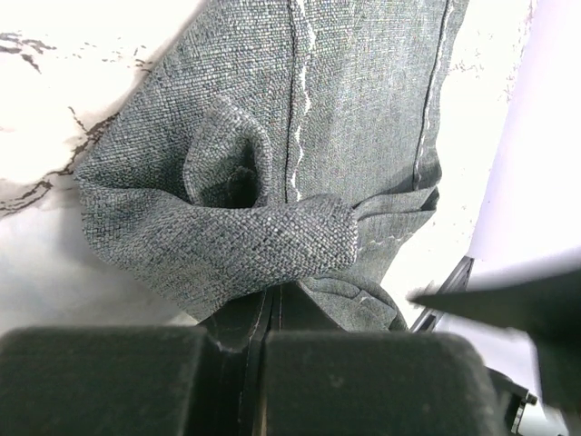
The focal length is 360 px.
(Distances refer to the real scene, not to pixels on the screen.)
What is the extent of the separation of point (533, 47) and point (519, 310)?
544 mm

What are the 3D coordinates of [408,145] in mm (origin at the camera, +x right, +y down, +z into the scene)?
(85, -56, 260)

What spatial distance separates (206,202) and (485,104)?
1.425ft

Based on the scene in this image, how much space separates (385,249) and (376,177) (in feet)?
0.208

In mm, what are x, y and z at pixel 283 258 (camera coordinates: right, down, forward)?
(-2, 9, 93)

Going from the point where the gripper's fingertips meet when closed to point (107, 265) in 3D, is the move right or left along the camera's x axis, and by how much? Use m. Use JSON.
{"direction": "left", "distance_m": 0.050}

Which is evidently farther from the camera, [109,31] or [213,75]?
[213,75]

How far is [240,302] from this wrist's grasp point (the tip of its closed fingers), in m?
0.054

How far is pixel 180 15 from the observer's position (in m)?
0.101

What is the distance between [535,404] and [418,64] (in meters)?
0.412

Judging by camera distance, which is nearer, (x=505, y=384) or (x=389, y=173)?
(x=389, y=173)

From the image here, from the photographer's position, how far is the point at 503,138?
603 mm

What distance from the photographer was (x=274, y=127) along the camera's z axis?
140 mm

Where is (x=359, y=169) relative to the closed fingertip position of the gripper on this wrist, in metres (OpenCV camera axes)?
(0.046, -0.050, 0.062)

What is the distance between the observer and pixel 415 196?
28.2cm

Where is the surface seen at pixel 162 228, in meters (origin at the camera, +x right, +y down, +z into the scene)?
(-0.036, 0.002, 0.097)

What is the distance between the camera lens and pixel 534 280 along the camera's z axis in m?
0.169

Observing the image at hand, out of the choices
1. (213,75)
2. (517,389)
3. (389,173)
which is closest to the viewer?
(213,75)

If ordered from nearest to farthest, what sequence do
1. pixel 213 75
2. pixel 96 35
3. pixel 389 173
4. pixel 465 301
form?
1. pixel 96 35
2. pixel 213 75
3. pixel 465 301
4. pixel 389 173

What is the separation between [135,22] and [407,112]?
7.44 inches

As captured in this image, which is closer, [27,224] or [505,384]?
[27,224]

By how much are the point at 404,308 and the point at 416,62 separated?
280mm

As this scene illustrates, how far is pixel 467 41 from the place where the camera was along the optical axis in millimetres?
308

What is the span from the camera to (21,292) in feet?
0.296

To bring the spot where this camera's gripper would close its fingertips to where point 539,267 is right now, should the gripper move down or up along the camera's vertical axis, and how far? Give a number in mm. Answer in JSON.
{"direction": "down", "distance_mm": 63}

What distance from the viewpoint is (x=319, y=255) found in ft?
0.313

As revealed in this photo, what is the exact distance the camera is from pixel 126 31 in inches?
3.60
